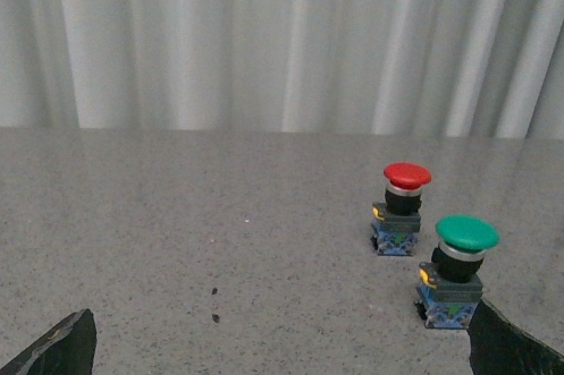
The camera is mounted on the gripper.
- Tell me the width of the green-capped button @ (464, 232) in the real world. Answer in cm.
- 3.6 cm
- What depth would a depth sensor at the camera report for the red-capped button @ (406, 176), in cm?
- 37.1 cm
- What's the as-the-crow-flies distance from the green-capped button @ (464, 232) to the red-capped button @ (406, 176), in cm?
- 9.1 cm
